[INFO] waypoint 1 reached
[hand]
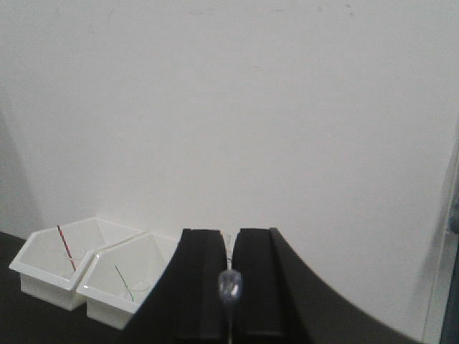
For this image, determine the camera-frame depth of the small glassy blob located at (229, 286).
87mm
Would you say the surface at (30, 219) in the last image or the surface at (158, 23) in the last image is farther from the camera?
the surface at (30, 219) in the last image
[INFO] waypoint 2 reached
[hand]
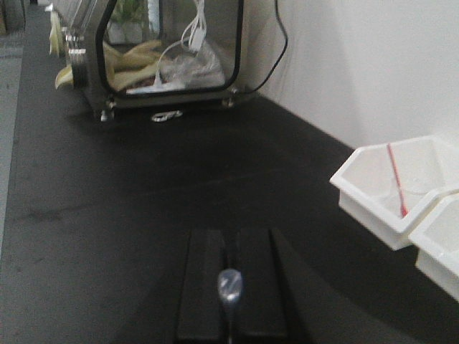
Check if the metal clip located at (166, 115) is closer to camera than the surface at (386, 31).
nope
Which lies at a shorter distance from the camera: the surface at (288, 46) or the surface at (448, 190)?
the surface at (448, 190)
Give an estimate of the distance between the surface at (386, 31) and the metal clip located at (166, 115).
594mm
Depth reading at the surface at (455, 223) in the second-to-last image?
585mm
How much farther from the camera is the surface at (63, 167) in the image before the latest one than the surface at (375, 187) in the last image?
310mm
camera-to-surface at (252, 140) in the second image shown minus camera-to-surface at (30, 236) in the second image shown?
367mm
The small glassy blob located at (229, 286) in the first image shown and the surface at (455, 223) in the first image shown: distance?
624mm
